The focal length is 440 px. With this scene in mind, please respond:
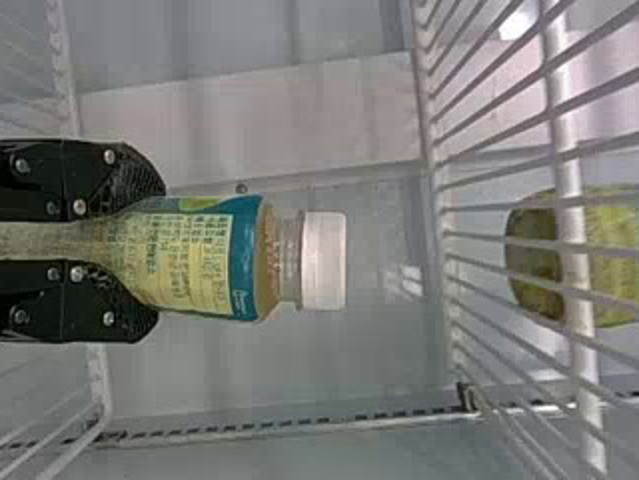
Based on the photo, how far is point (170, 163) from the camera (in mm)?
336

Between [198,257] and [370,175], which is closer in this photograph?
[198,257]

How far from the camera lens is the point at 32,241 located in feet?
0.57

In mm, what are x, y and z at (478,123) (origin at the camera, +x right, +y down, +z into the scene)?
(120, -89, 333)

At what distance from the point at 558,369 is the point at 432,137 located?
191 millimetres

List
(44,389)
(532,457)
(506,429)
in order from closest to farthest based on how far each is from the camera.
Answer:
(532,457), (506,429), (44,389)

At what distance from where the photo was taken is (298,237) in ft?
0.59

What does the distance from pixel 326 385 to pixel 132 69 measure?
0.992ft

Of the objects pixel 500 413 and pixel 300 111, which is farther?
pixel 300 111

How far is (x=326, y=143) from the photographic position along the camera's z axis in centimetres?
33.6

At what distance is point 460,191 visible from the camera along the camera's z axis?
350mm

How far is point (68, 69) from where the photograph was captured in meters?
0.33

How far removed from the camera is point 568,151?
16.2 cm

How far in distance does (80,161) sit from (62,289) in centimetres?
4.4

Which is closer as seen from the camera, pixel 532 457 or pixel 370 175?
pixel 532 457

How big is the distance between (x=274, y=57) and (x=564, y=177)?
0.835 ft

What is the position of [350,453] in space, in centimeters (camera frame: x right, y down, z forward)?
(2.0, 13.9, 28.4)

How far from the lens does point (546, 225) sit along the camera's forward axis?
0.20 meters

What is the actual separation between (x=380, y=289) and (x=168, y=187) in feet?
0.61

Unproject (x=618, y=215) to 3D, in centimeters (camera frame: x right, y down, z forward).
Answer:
(11.9, -1.0, 17.8)

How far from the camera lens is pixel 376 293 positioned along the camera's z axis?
1.149 feet

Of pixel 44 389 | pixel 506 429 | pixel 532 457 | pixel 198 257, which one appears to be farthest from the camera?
pixel 44 389

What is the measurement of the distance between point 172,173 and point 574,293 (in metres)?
0.28
